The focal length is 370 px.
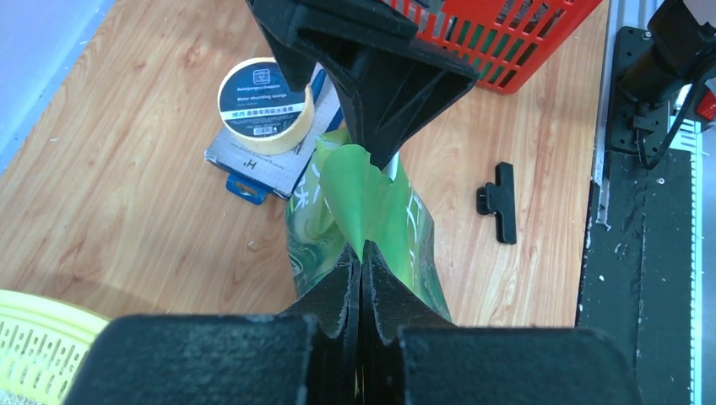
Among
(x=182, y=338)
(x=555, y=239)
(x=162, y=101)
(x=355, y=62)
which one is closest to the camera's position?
(x=182, y=338)

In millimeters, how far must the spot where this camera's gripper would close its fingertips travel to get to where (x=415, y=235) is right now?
61

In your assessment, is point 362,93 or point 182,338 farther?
point 362,93

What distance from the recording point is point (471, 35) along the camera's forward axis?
15.93 inches

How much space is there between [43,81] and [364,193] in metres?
0.58

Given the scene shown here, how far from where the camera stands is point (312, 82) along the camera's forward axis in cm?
45.6

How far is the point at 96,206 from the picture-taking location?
1.433 feet

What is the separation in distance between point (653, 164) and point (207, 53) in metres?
0.59

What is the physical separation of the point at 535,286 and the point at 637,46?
37.5 centimetres

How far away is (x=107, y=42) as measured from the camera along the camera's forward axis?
20.12 inches

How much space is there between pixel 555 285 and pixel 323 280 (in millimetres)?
393

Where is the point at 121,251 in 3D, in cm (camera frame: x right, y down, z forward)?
(-28.3, 5.2, 42.0)

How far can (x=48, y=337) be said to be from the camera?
0.991ft

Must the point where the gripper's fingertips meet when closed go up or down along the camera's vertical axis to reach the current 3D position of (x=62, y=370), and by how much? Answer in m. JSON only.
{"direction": "down", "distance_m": 0.119}

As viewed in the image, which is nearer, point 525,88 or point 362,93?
point 362,93

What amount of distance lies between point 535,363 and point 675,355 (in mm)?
495

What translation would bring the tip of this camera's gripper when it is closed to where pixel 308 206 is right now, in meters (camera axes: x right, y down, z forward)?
(-0.035, -0.017, 0.087)

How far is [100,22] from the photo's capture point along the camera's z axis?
0.52 meters

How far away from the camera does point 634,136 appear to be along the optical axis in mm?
461

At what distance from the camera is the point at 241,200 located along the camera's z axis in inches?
17.36

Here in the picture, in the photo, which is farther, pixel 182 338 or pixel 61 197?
pixel 61 197

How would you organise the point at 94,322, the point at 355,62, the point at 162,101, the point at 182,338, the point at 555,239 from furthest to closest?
the point at 162,101
the point at 555,239
the point at 94,322
the point at 355,62
the point at 182,338

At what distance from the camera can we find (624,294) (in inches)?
15.98

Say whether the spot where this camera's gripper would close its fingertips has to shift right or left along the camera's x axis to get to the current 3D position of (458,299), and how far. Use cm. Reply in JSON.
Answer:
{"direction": "right", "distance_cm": 10.6}

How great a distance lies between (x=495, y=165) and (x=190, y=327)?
465 mm

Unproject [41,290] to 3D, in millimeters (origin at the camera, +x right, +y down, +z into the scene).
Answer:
(-363, 95, 405)

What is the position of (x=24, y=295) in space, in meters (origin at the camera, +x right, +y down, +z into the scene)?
(-0.302, 0.080, 0.321)
